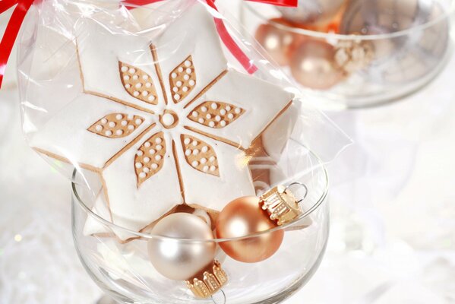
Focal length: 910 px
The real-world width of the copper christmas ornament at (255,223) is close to 25 mm.
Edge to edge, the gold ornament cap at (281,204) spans 16 mm.
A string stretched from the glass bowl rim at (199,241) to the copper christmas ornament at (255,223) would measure 30 mm.
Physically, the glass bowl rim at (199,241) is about 89 mm in length.
